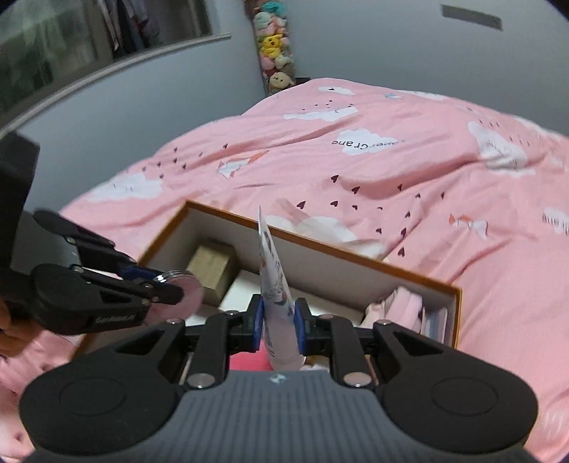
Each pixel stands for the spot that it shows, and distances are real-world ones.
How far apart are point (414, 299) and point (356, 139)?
18.93 inches

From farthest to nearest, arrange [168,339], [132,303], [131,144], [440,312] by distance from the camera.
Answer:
1. [131,144]
2. [440,312]
3. [132,303]
4. [168,339]

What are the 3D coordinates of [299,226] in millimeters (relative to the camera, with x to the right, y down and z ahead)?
(26, -18, 373)

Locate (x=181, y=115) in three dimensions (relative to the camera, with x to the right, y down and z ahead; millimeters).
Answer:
(-636, -778, 1476)

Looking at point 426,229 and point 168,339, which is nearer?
point 168,339

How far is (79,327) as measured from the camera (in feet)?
0.348

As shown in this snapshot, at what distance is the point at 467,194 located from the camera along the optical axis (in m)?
0.409

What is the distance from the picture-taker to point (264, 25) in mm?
1520

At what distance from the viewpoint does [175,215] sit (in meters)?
0.273

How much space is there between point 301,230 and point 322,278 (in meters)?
0.103

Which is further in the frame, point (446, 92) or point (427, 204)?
point (446, 92)

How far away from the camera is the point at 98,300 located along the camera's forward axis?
123mm

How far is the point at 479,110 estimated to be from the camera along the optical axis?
685 millimetres

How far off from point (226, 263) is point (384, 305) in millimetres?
178

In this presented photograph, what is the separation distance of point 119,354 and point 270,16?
2184 millimetres

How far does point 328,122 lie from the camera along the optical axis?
0.641m

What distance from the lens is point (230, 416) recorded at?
0.142 ft
